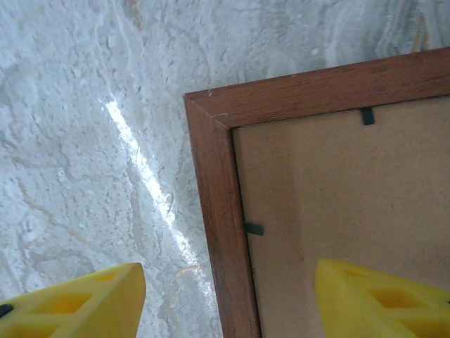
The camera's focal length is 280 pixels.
Relative to the gripper, is the plain brown cardboard backing board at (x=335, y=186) on the left?
No.

In the wrist-mounted camera's picture, how far above or below the tool's aim does the plain brown cardboard backing board appear?
Up: 1.8 centimeters.

how far in front of the tool tip is the plain brown cardboard backing board, along the approach
2.7 centimeters.

